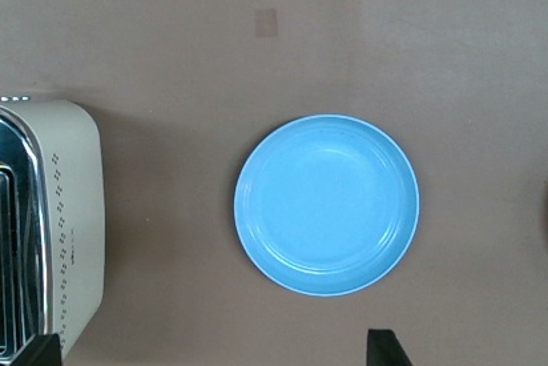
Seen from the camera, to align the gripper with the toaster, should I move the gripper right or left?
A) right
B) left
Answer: B
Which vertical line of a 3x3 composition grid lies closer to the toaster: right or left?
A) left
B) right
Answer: A
